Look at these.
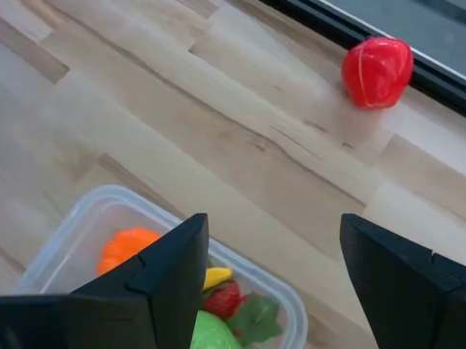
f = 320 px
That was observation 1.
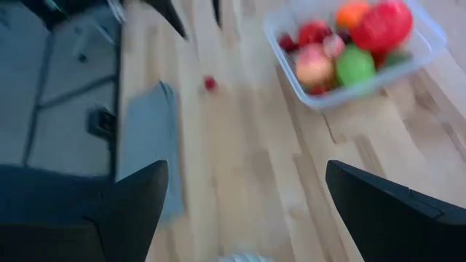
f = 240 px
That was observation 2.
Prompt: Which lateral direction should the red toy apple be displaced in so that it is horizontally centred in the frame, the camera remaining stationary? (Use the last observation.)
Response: left

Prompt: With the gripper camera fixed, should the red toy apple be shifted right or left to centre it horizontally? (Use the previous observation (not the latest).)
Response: left

